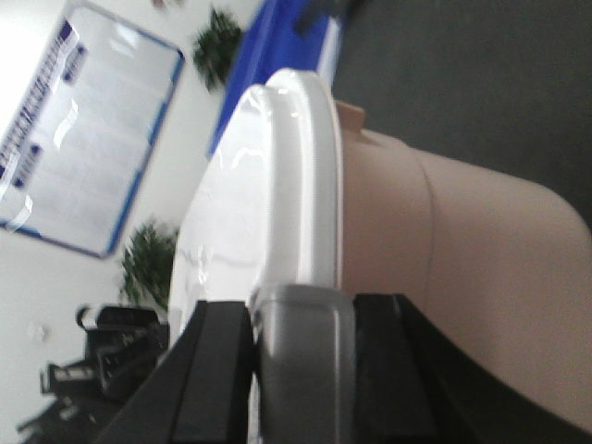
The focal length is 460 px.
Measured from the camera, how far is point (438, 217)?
148 mm

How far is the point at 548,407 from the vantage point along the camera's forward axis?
0.14 m

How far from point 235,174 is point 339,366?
0.10m

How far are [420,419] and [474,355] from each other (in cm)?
8.1

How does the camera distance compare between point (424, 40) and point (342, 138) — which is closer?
point (342, 138)

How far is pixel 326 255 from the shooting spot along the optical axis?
0.368 ft

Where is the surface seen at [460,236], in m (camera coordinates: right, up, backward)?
(0.054, -0.010, -0.150)

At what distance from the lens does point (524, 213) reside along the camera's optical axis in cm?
16.8

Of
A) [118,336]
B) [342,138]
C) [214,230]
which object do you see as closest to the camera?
[342,138]

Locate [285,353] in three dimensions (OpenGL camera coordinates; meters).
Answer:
(-0.002, -0.031, -0.098)

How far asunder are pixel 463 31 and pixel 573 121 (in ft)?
0.61

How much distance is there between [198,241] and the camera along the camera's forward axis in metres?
0.24

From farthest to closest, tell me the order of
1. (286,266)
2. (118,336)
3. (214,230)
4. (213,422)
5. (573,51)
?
1. (118,336)
2. (573,51)
3. (214,230)
4. (286,266)
5. (213,422)

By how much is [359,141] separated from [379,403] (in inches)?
3.60

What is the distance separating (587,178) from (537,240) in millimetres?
84

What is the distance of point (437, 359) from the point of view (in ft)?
0.28

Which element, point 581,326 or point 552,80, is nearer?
point 581,326

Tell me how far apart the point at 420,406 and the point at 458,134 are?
33.1cm

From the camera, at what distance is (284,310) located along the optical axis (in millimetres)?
101

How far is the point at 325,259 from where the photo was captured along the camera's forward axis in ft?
0.37

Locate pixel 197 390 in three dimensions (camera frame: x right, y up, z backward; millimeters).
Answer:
(-17, -31, -79)

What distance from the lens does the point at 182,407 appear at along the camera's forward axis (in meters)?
0.07

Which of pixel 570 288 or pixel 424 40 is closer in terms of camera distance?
pixel 570 288
